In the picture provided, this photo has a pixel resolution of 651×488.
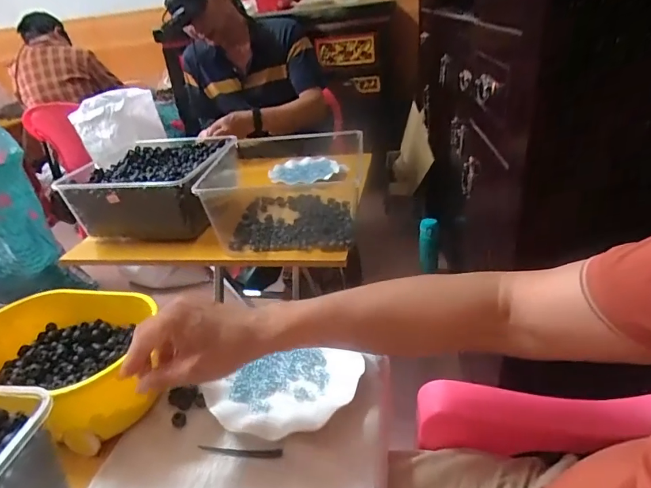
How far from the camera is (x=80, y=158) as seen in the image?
189.9 centimetres

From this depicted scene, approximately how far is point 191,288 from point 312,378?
1295mm

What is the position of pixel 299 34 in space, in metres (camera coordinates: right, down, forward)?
(-0.104, -0.823, 1.691)

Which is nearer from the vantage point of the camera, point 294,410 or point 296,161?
point 294,410

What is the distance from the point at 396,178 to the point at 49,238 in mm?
1421

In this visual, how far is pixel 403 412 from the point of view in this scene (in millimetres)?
478

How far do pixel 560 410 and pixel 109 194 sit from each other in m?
0.816

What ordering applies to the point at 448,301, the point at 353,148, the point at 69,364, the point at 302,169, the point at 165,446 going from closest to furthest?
the point at 448,301, the point at 165,446, the point at 69,364, the point at 302,169, the point at 353,148

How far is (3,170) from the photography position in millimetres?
1276

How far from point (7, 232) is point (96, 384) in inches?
48.72

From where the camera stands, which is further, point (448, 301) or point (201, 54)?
point (201, 54)

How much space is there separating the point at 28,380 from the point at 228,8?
3.566 feet

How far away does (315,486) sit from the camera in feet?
1.328

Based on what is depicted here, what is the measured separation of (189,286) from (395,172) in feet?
3.375

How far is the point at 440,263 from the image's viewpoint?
1.666 meters

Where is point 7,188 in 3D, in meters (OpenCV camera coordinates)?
(-0.972, -0.170, 1.301)

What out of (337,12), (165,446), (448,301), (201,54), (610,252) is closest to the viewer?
(610,252)

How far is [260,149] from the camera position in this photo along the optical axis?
1291 millimetres

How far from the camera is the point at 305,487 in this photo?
405mm

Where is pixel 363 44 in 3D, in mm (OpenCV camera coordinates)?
(151, -794, 1720)

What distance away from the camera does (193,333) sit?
1.211 feet

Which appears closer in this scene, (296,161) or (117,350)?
(117,350)

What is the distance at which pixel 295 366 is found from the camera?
0.530m
